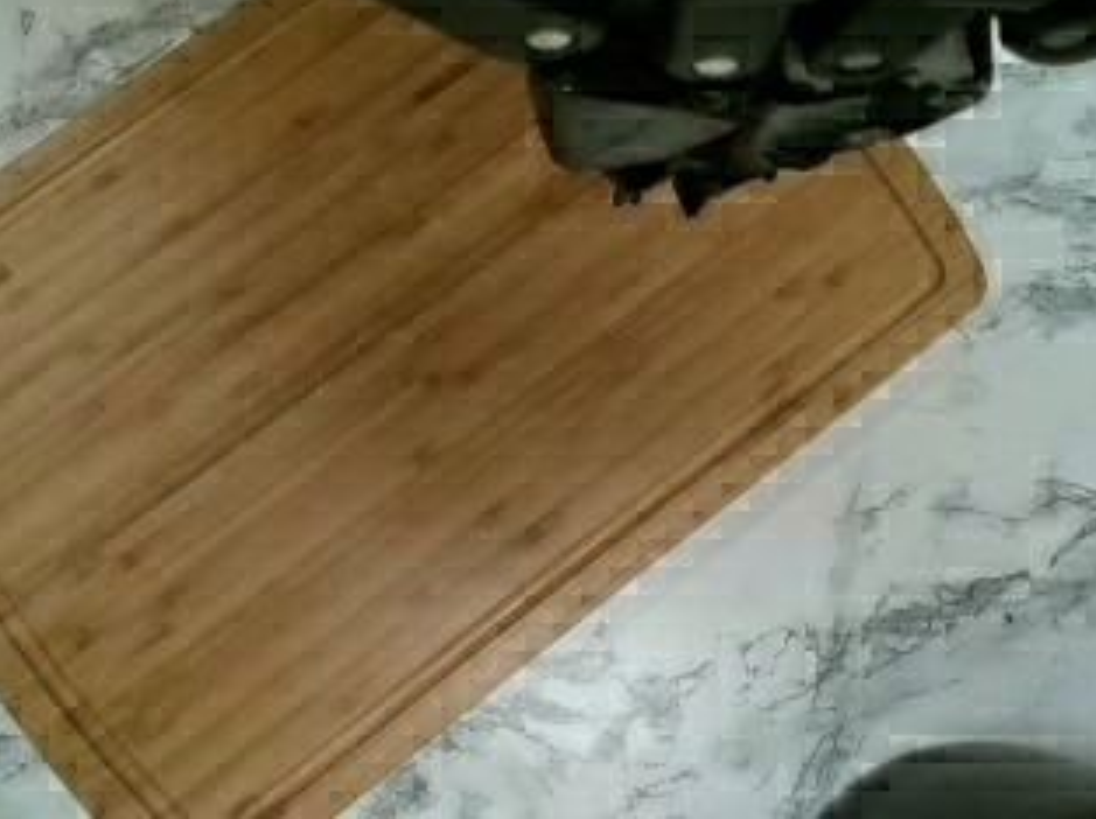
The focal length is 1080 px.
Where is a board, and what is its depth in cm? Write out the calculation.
Pixel: (379, 435)
Opposite edges: (174, 50), (592, 608)
Apparent span = √((592 − 174)² + (608 − 50)²) = 697 px
Physical span ≈ 29.4 cm
Distance = focal length × physical span / apparent span = 1080 × 29.4 / 697 = 45.6 cm
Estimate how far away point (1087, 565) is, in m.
0.436
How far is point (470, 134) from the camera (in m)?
0.455
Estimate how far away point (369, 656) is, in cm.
41.5
